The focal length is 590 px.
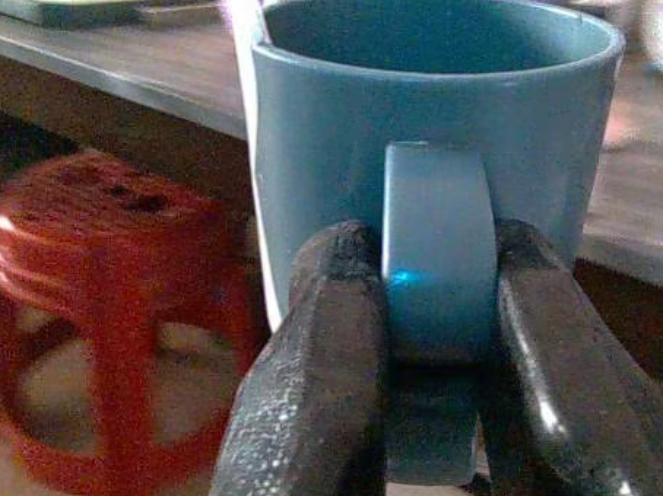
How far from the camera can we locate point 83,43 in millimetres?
510

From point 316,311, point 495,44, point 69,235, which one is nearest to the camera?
point 316,311

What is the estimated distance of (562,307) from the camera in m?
0.066

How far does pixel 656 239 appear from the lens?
27.8 cm

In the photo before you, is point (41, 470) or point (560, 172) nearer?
point (560, 172)

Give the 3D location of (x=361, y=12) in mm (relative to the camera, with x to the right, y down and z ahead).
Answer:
(8, -60, 148)

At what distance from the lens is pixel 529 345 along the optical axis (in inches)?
2.44

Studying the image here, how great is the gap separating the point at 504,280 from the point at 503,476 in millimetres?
23

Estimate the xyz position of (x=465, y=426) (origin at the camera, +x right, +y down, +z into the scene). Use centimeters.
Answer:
(1.9, 2.5, 8.3)

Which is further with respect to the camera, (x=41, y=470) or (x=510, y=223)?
(x=41, y=470)

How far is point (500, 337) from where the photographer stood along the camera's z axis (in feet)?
0.222

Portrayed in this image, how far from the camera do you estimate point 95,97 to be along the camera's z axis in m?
0.487

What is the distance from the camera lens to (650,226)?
0.287 metres

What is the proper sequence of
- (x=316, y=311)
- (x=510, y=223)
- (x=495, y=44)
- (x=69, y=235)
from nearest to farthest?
(x=316, y=311)
(x=510, y=223)
(x=495, y=44)
(x=69, y=235)

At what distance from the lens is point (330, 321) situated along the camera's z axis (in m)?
0.067

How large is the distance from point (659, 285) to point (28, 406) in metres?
0.954

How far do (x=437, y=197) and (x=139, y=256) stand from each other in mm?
663

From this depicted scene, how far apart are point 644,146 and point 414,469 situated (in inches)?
15.05

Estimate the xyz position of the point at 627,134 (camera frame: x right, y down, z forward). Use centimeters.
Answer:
(21.8, -8.3, 41.5)

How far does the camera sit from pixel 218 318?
1008 mm

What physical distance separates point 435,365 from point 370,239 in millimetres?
21

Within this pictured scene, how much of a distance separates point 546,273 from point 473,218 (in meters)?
0.012
